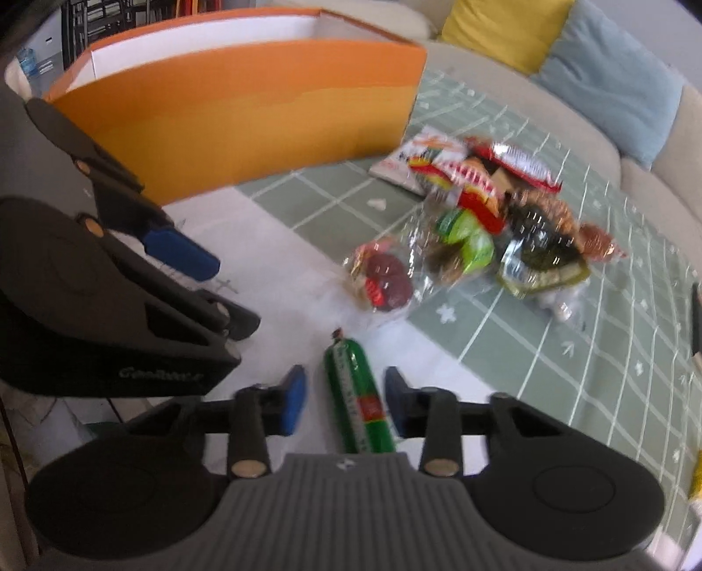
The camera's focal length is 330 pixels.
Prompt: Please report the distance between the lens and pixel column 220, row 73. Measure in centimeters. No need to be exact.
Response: about 17 cm

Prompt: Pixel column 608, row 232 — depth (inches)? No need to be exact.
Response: about 13 in

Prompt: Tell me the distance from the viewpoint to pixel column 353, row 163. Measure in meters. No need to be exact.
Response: about 0.29 m

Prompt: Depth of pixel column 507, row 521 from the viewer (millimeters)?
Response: about 40 mm

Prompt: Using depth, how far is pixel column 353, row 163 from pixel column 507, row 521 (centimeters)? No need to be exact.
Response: about 30 cm

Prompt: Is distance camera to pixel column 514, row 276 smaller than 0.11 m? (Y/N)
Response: N

